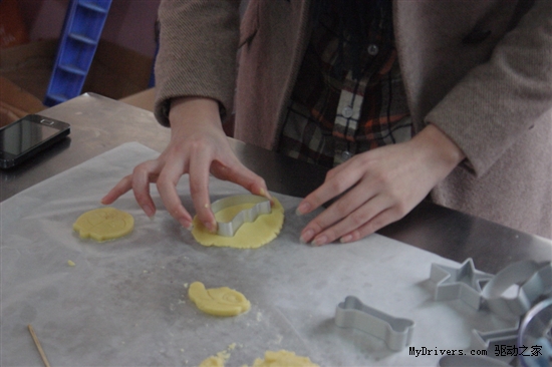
Range to the metal cookie cutter at pixel (374, 323)?
Answer:
742 millimeters
Estimate the physical length of the metal cookie cutter at pixel (374, 323) from the picture.
Answer:
73 millimeters
